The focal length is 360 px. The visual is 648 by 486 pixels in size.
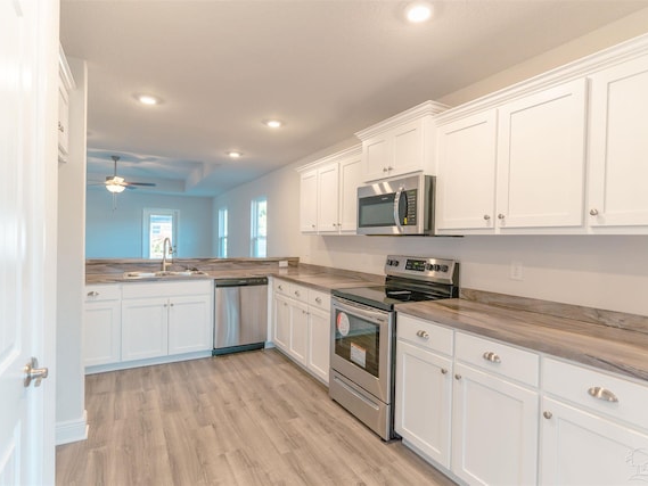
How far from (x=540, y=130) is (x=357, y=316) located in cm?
157

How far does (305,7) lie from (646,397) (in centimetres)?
210

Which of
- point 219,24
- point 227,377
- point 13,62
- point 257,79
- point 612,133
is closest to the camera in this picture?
point 13,62

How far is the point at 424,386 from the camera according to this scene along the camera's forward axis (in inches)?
81.1

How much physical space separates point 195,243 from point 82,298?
7.03m

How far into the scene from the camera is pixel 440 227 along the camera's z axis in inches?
94.2

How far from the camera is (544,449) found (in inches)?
58.5

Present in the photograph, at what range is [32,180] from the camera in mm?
1022

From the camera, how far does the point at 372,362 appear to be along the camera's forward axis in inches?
94.9

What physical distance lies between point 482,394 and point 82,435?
7.94ft

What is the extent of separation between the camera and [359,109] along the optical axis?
310cm

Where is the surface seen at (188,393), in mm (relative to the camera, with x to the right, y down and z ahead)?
(-1127, 1250, 2999)

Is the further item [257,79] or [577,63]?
[257,79]

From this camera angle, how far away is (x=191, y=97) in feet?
9.46

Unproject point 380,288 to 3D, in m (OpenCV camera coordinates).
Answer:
(0.46, 0.37, 2.93)

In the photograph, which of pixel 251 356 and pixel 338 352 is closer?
pixel 338 352

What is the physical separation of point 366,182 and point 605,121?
1671 millimetres

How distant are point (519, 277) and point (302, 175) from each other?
106 inches

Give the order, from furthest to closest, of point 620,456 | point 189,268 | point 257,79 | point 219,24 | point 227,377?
1. point 189,268
2. point 227,377
3. point 257,79
4. point 219,24
5. point 620,456

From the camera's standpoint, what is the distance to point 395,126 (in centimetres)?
265

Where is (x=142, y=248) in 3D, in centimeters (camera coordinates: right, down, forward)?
(-425, 13, 847)

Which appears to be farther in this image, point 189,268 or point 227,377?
point 189,268

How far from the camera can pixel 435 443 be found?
198 centimetres
